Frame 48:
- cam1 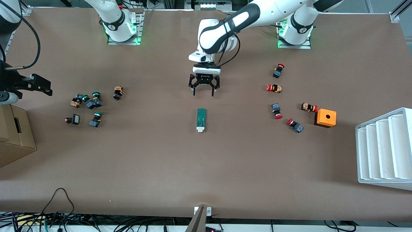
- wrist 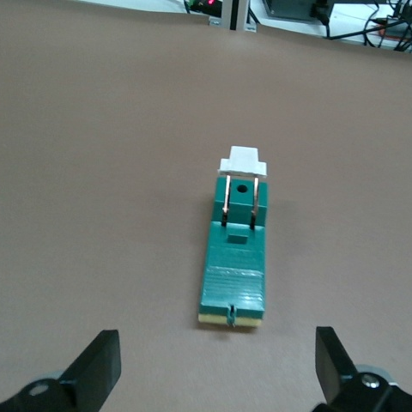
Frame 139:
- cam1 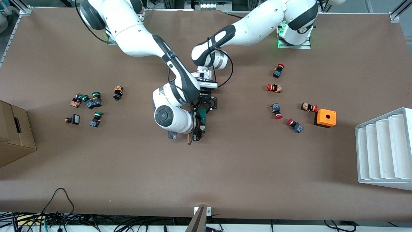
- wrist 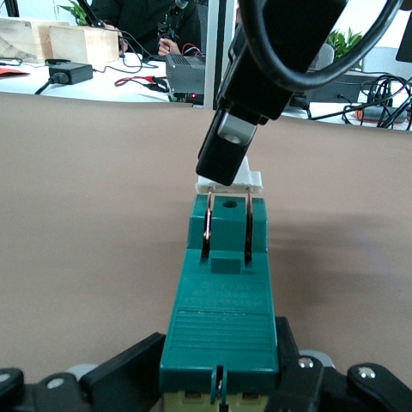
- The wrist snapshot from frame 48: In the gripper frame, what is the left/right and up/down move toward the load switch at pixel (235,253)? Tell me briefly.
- 0.7 cm right and 2.5 cm up.
